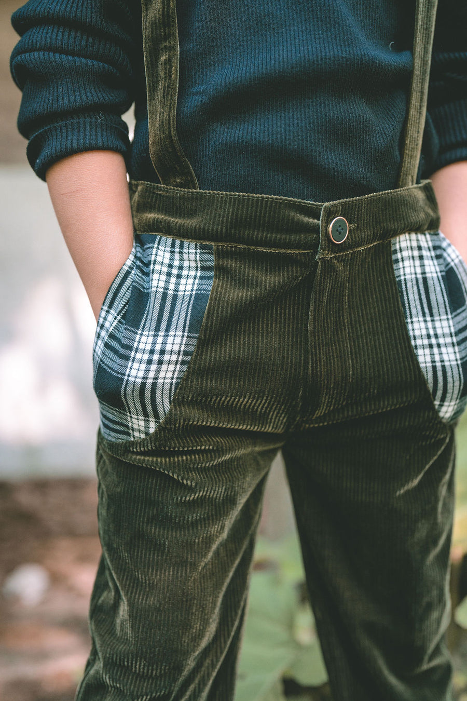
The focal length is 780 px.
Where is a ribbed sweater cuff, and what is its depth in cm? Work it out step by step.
Location: (75, 141)
Endpoints: (26, 151), (127, 129)
Span in the image = √((127 - 26)² + (151 - 129)²) = 103 px
Actual span ≈ 8.2 cm
Depth = focal length × actual span / span in the image = 780 × 8.2 / 103 = 62.1 cm
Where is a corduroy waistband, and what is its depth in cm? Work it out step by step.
Location: (280, 218)
Endpoints: (134, 214), (438, 220)
Span in the image = √((438 - 134)² + (220 - 214)²) = 304 px
Actual span ≈ 23.8 cm
Depth = focal length × actual span / span in the image = 780 × 23.8 / 304 = 61.1 cm
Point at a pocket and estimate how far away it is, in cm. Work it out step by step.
Location: (149, 332)
Endpoints: (117, 440), (177, 240)
Span in the image = √((177 - 117)² + (440 - 240)²) = 209 px
Actual span ≈ 16.2 cm
Depth = focal length × actual span / span in the image = 780 × 16.2 / 209 = 60.5 cm
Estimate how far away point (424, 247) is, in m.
0.660
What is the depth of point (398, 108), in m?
0.654
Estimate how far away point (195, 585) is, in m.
0.635
